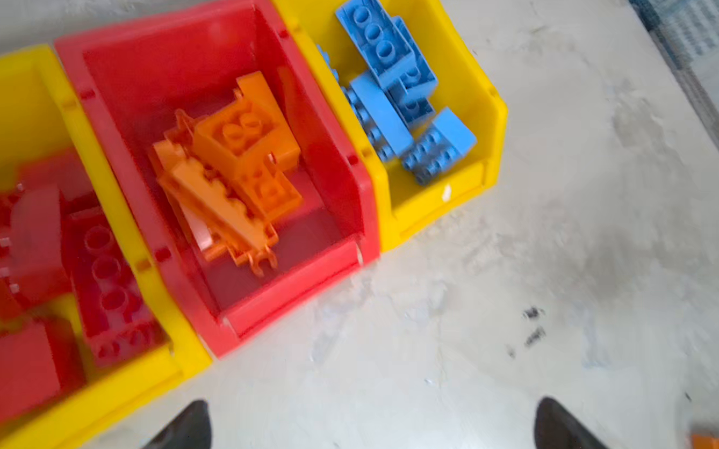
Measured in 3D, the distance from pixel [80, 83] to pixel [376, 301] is 22 cm.
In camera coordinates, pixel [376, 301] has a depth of 28 cm.
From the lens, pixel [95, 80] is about 20 cm away.
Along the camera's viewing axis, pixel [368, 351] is 27 cm out.
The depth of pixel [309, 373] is 26 cm.
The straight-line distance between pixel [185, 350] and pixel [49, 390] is 7 cm.
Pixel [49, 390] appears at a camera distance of 19 cm.
